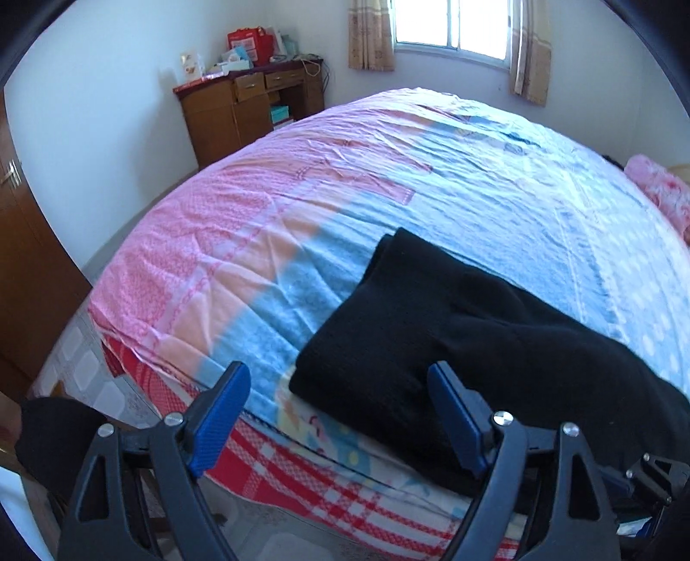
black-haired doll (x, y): Not in frame.
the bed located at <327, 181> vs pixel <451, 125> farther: Pixel <451, 125>.
